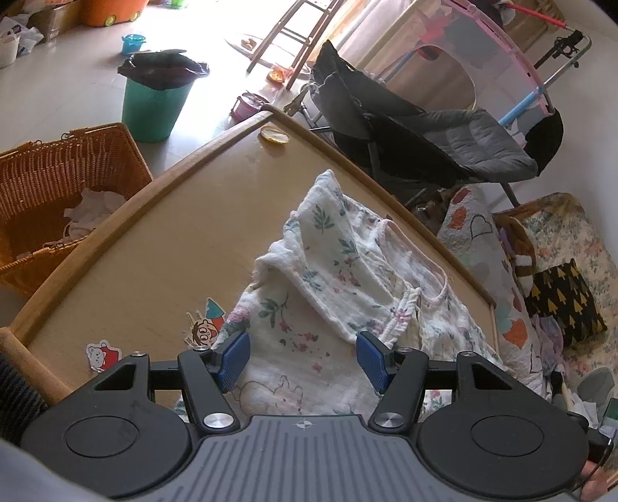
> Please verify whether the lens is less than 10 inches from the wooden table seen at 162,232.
Yes
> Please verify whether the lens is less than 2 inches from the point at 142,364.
No
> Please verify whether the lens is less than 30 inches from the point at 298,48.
No
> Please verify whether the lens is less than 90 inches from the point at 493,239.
Yes
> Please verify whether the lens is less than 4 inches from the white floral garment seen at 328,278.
No
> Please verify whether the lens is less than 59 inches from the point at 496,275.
Yes
